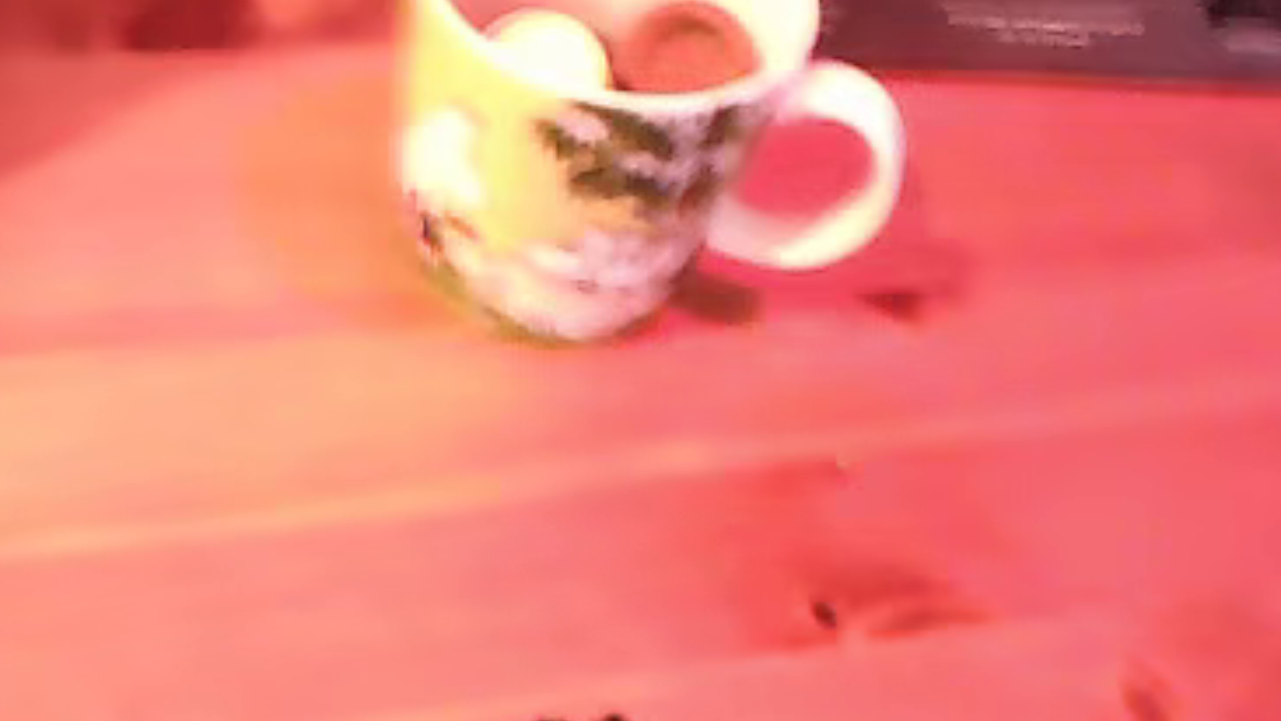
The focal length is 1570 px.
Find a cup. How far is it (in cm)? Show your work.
Position in the image: (565, 204)
Endpoints: (402, 137), (818, 3)
Size in the image = sqrt((818 - 402)^2 + (137 - 3)^2) = 437 px
Real size ≈ 8.9 cm
Distance = focal length * real size / size in the image = 1570 * 8.9 / 437 = 32.0 cm
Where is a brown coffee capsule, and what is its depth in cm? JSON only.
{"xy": [684, 47], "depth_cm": 34.8}
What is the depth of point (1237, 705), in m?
0.330
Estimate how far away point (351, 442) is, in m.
0.331
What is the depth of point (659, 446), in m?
0.345
